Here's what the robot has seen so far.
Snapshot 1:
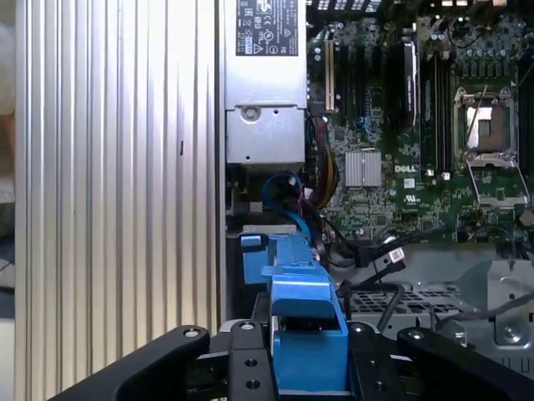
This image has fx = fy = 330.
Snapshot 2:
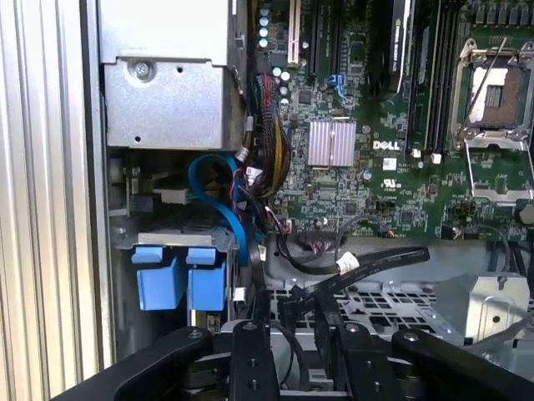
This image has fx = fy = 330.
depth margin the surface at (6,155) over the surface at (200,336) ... 22.9 centimetres
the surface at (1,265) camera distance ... 35.5 centimetres
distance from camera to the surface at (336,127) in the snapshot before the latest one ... 40.5 centimetres
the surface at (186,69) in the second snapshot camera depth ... 17.0 centimetres
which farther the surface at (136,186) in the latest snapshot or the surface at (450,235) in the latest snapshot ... the surface at (450,235) in the latest snapshot
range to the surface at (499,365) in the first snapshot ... 9.0 centimetres
